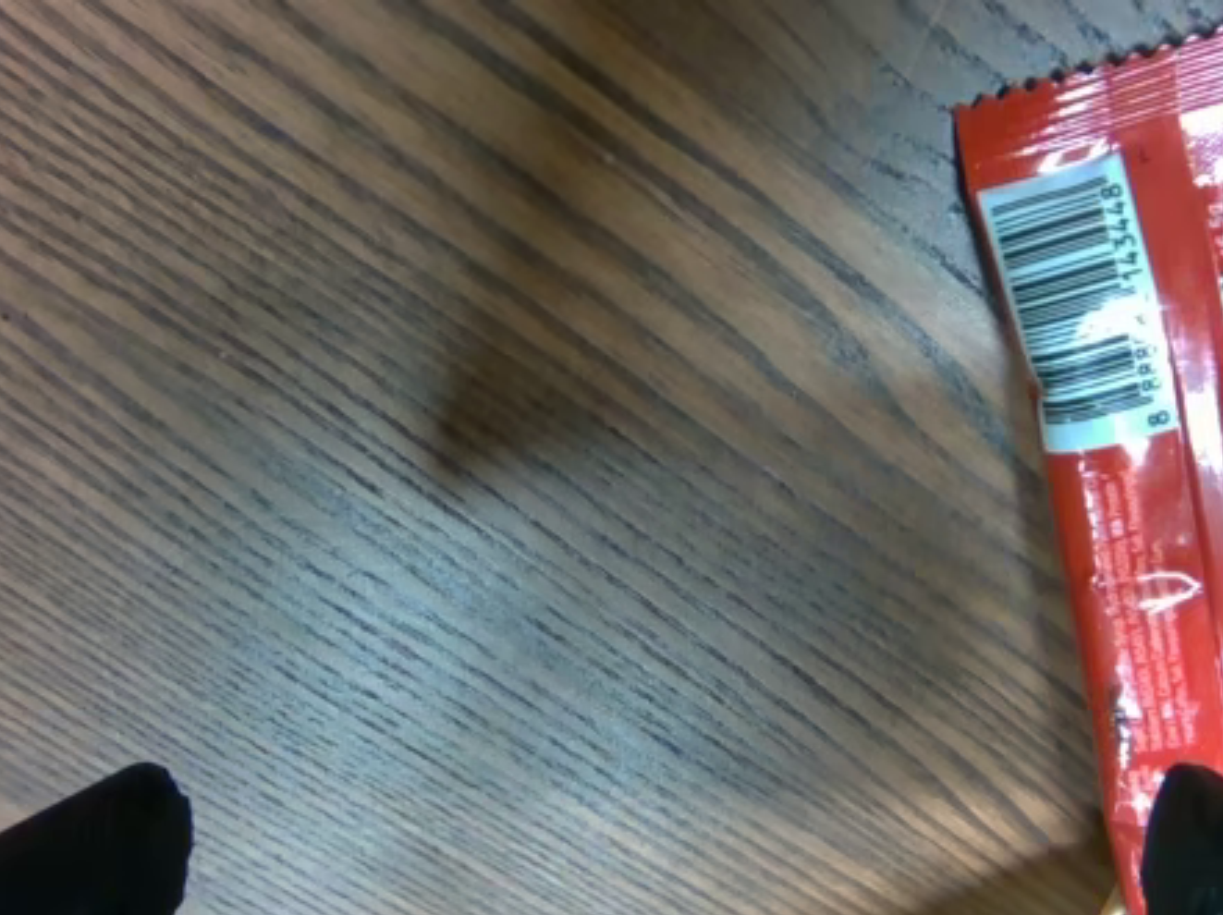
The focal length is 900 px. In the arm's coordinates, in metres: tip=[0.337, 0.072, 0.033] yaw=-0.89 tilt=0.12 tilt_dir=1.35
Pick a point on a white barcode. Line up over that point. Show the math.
White barcode: pixel (1066, 231)
Where the gripper would land: (667, 633)
Offset right in the picture ~ 0.047 m
Offset up in the picture ~ 0.058 m
Picture right, in the arm's axes = (cos(yaw), sin(yaw)) = (cos(-0.89), sin(-0.89)) = (0.629, -0.777)
Picture up, in the arm's axes = (-sin(yaw), cos(yaw)) = (0.777, 0.629)
Move = offset right * picture right + offset up * picture up = 0.047 * (0.629, -0.777) + 0.058 * (0.777, 0.629) = (0.075, 0.000) m
Goal = tip + move = (0.337, 0.072) + (0.075, 0.000) = (0.412, 0.072) m
Length of the move = sqrt(0.075**2 + 0.000**2) = 0.075 m
Lined up already (within 0.02 m)? 0.075 >= 0.02, so no
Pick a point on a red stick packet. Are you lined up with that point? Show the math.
Red stick packet: pixel (1127, 153)
Where the gripper would land: (667, 633)
Offset right in the picture ~ 0.051 m
Offset up in the picture ~ 0.067 m
Picture right, in the arm's axes = (cos(yaw), sin(yaw)) = (cos(-0.89), sin(-0.89)) = (0.629, -0.777)
Picture up, in the arm's axes = (-sin(yaw), cos(yaw)) = (0.777, 0.629)
Move = offset right * picture right + offset up * picture up = 0.051 * (0.629, -0.777) + 0.067 * (0.777, 0.629) = (0.084, 0.003) m
Goal = tip + move = (0.337, 0.072) + (0.084, 0.003) = (0.421, 0.075) m
Length of the move = sqrt(0.084**2 + 0.003**2) = 0.084 m
Lined up (within 0.02 m)? 0.084 >= 0.02, so no
